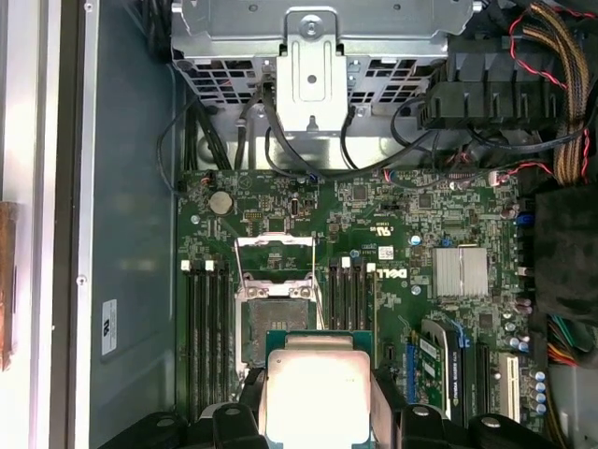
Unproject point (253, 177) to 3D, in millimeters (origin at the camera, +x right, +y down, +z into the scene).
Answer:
(-39, -47, 332)

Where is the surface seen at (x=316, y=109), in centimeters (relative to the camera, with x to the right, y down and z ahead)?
(1.3, -8.1, 25.2)

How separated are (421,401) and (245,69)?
0.294 m

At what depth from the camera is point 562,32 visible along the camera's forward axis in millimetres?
235

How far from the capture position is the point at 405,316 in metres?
0.325

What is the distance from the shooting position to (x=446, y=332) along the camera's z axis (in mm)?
260

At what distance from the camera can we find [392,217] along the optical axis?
1.082ft

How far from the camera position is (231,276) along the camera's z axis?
0.326m

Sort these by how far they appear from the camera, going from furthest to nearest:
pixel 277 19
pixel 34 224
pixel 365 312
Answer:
pixel 34 224, pixel 365 312, pixel 277 19

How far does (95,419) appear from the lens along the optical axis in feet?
0.636

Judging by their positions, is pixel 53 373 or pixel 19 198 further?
pixel 19 198

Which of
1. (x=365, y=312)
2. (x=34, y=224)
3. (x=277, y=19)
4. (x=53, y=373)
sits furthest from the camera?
(x=34, y=224)

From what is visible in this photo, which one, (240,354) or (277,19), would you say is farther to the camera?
(240,354)

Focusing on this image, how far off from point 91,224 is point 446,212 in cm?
27.7

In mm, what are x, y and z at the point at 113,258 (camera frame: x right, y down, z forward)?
(-111, 17, 222)

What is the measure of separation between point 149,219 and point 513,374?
0.322m

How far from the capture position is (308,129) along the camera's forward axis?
25.2 centimetres

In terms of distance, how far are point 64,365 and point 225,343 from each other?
15.9 centimetres

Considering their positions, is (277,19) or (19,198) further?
(19,198)

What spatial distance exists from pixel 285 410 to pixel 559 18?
28.4 cm

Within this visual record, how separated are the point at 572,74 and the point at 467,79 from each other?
0.062 meters

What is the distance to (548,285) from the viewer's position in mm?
284

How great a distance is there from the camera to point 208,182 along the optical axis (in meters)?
0.330
